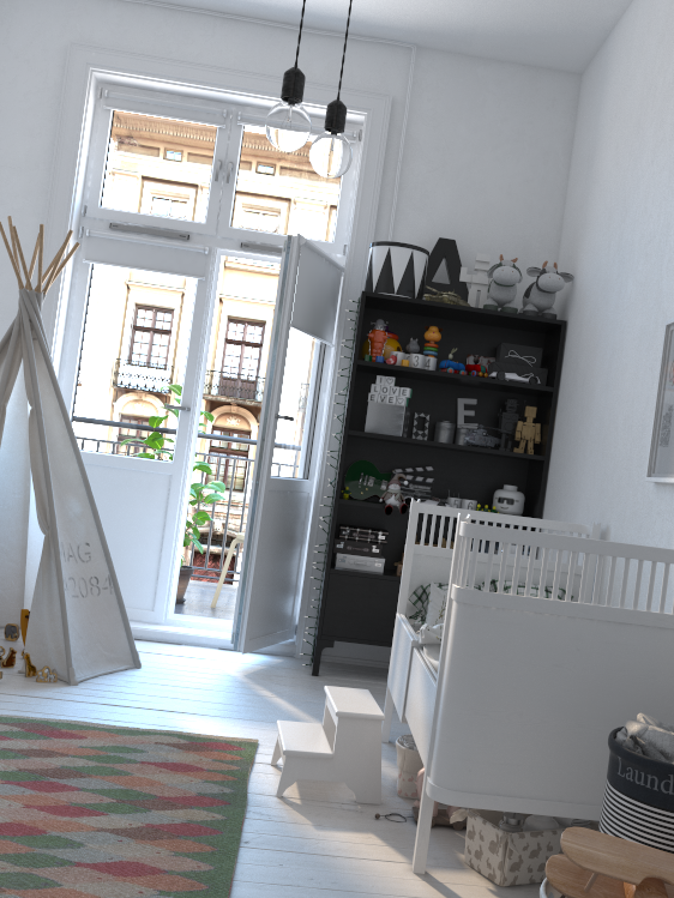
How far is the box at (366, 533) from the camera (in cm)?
478.9
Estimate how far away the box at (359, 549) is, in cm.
478.5
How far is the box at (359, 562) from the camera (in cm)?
478.6
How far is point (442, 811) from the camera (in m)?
2.764
